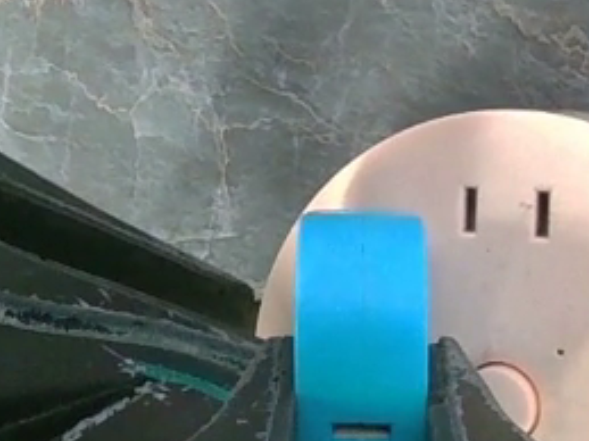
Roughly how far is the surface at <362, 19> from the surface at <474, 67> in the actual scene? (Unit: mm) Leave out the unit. 27
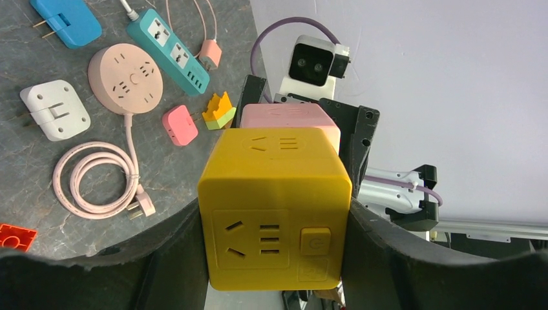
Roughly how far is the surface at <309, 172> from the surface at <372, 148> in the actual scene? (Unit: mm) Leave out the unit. 767
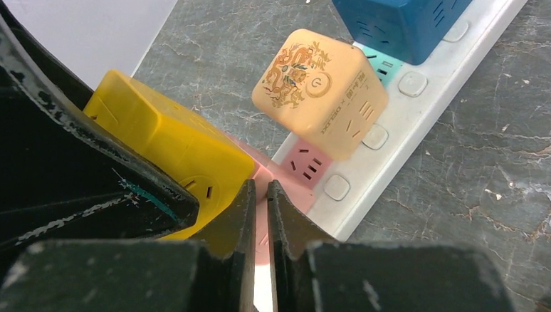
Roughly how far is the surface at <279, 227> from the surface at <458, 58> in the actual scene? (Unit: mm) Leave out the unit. 170
